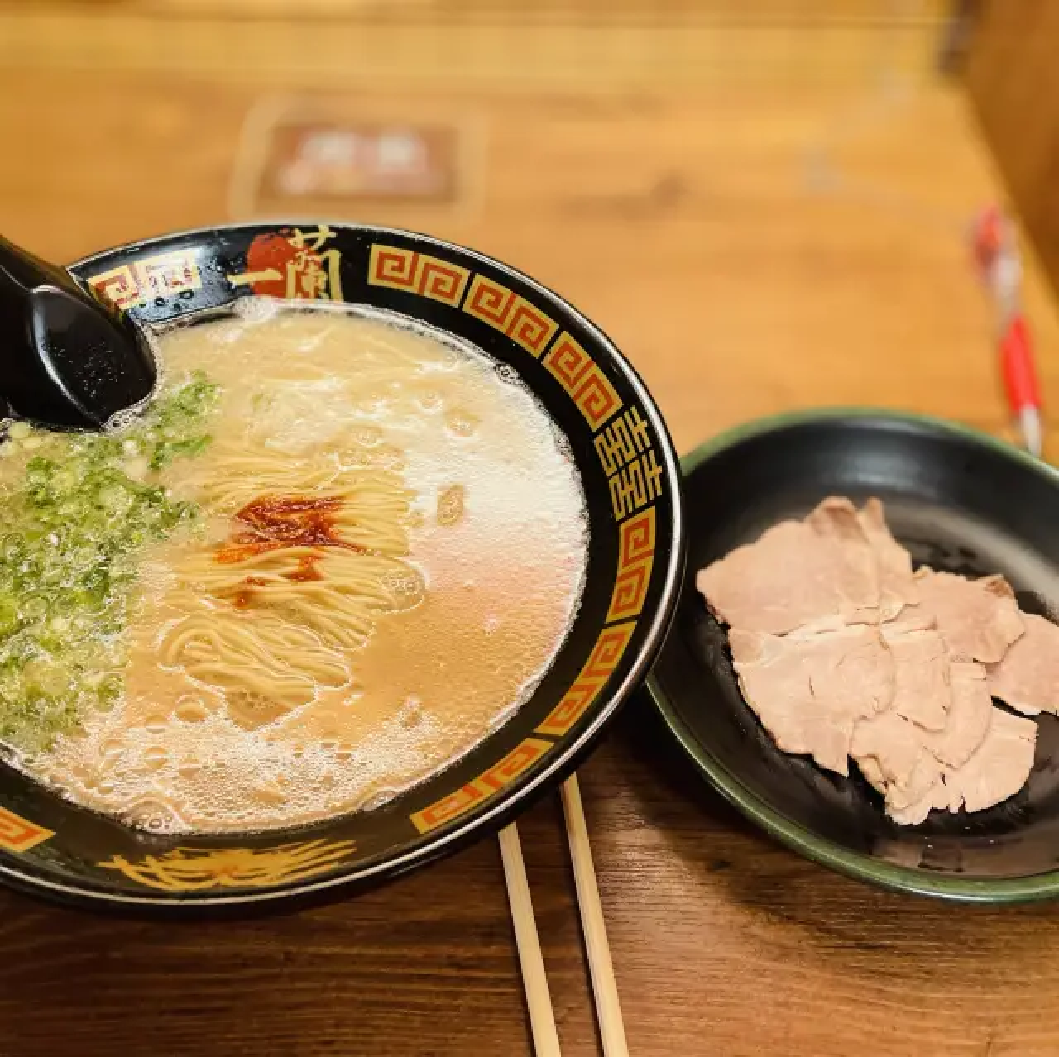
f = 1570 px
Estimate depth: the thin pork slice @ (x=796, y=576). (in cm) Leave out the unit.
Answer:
45.2
